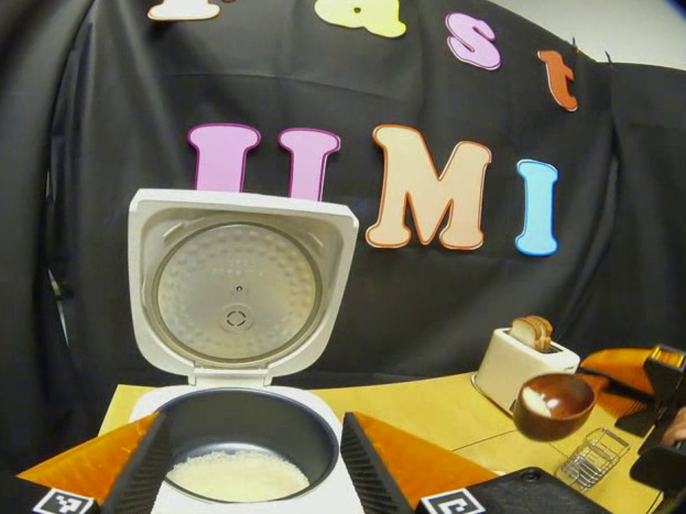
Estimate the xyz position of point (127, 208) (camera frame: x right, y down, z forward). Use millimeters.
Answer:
(-413, -113, 585)

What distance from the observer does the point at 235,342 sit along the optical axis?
15.46 inches

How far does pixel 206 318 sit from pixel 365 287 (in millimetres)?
481

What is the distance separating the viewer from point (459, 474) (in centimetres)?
8.9

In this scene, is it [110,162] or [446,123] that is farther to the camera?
[446,123]

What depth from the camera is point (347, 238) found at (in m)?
0.371

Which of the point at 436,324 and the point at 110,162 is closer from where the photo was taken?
the point at 110,162

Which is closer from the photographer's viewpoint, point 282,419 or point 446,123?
point 282,419

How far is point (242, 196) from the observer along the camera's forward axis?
13.02 inches

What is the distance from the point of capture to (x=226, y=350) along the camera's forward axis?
0.394m

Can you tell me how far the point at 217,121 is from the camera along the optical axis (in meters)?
0.654

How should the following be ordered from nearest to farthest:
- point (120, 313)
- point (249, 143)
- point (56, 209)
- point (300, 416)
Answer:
point (300, 416) → point (56, 209) → point (120, 313) → point (249, 143)

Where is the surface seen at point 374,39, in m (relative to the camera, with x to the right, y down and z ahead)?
(0.113, -0.587, 0.696)

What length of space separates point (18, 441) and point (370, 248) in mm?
919

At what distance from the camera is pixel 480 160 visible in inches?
32.48

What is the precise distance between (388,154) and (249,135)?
0.301m

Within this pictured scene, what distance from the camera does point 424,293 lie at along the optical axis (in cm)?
85.5

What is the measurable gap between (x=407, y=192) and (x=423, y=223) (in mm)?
93

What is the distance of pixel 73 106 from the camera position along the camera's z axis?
1.565 ft

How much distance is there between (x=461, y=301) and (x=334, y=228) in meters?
0.645

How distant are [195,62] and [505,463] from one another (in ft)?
3.546

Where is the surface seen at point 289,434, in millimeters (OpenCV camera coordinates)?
(-56, 254, 390)

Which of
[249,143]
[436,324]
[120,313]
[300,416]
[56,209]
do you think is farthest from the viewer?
[436,324]
